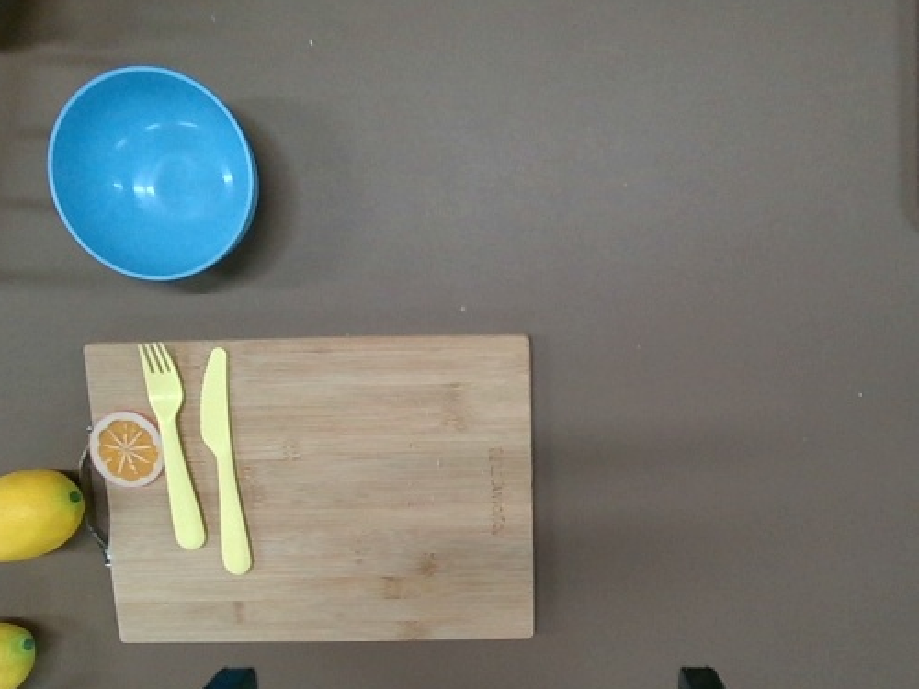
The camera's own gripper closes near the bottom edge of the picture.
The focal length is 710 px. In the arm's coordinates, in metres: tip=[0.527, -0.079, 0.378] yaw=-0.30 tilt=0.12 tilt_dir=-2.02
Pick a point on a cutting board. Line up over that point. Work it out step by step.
Cutting board: at (385, 456)
Spot straight below the gripper: (509, 397)
Error right in the picture ≈ -0.094 m
Error up in the picture ≈ -0.042 m
Picture right, in the arm's axes = (cos(yaw), sin(yaw)) = (cos(-0.30), sin(-0.30)) = (0.955, -0.296)
Picture up, in the arm's axes = (-sin(yaw), cos(yaw)) = (0.296, 0.955)
Move = error right × picture right + error up × picture up = -0.094 × (0.955, -0.296) + (-0.042) × (0.296, 0.955) = (-0.102, -0.012) m
Goal = tip + move = (0.527, -0.079) + (-0.102, -0.012) = (0.425, -0.091) m
Distance to move = √((-0.102)² + (-0.012)²) = 0.103 m
Lined up before moving (within 0.02 m)? 0.103 ≥ 0.02, so no
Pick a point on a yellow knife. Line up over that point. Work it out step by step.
Yellow knife: at (212, 406)
Spot straight below the gripper: (509, 397)
Error right in the picture ≈ -0.220 m
Error up in the picture ≈ -0.001 m
Picture right, in the arm's axes = (cos(yaw), sin(yaw)) = (cos(-0.30), sin(-0.30)) = (0.955, -0.296)
Picture up, in the arm's axes = (-sin(yaw), cos(yaw)) = (0.296, 0.955)
Move = error right × picture right + error up × picture up = -0.220 × (0.955, -0.296) + (-0.001) × (0.296, 0.955) = (-0.210, 0.064) m
Goal = tip + move = (0.527, -0.079) + (-0.210, 0.064) = (0.317, -0.015) m
Distance to move = √((-0.210)² + 0.064²) = 0.220 m
Lined up before moving (within 0.02 m)? 0.220 ≥ 0.02, so no
